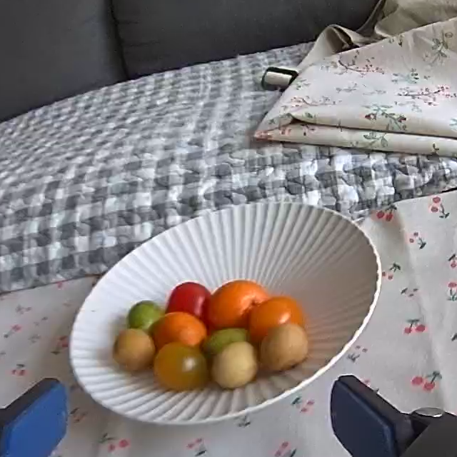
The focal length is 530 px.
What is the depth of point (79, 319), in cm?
38.2
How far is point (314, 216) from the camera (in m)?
0.394
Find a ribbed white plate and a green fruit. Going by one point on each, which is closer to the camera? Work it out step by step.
Ribbed white plate: at (312, 255), depth: about 37.7 cm
Green fruit: at (225, 336), depth: about 32.2 cm
Comparison: 32.2 < 37.7
Closer to the camera: green fruit
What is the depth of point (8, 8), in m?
0.958
